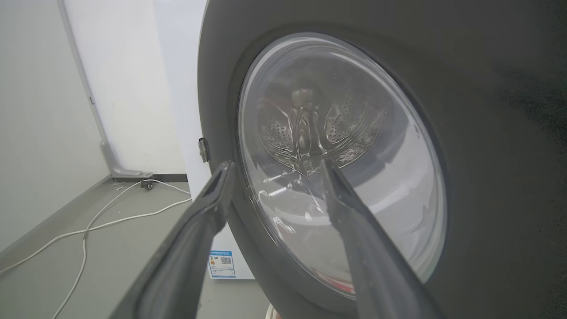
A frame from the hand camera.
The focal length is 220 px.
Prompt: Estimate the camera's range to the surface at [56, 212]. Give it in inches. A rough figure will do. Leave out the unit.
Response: 33

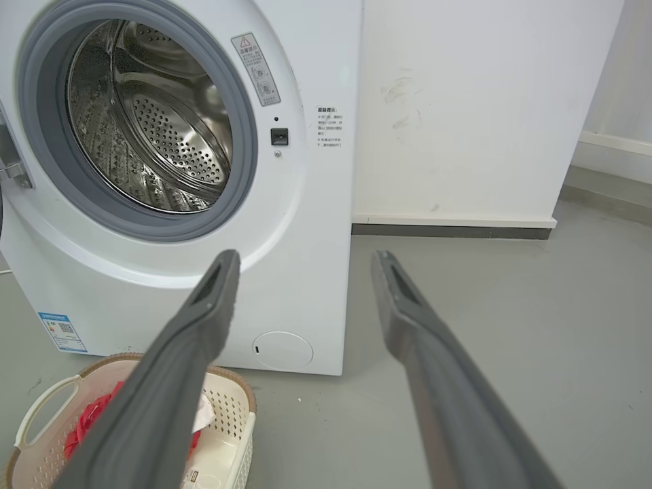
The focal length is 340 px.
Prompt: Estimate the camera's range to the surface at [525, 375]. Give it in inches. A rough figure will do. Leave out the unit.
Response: 27

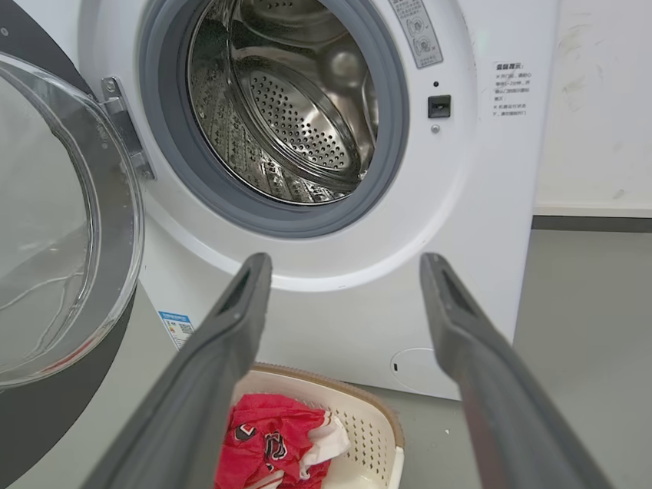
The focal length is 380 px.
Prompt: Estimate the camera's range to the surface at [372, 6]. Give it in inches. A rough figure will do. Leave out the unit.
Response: 14

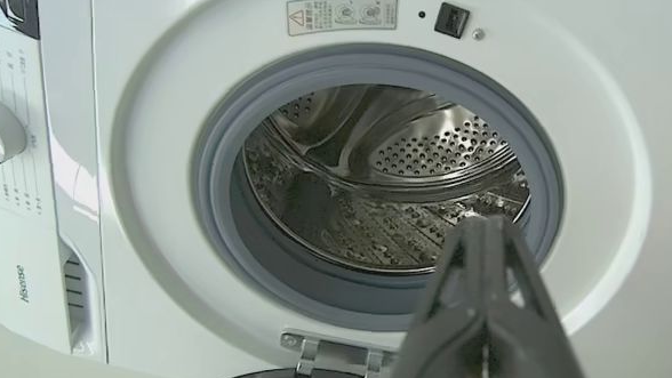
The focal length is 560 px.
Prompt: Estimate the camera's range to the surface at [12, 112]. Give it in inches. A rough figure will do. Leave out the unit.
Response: 21

